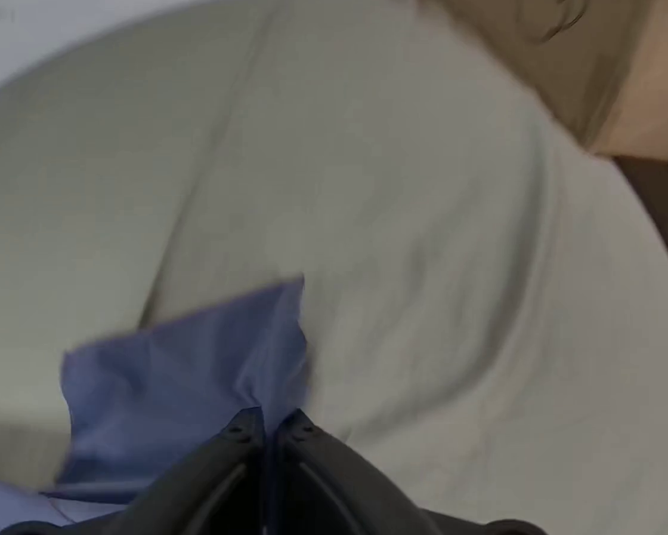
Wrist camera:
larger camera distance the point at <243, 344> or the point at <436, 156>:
The point at <436, 156>
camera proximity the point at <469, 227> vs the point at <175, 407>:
The point at <175, 407>
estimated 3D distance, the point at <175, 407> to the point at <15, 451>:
14 cm
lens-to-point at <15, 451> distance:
14 cm
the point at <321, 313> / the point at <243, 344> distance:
5 cm
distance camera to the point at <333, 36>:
38 cm
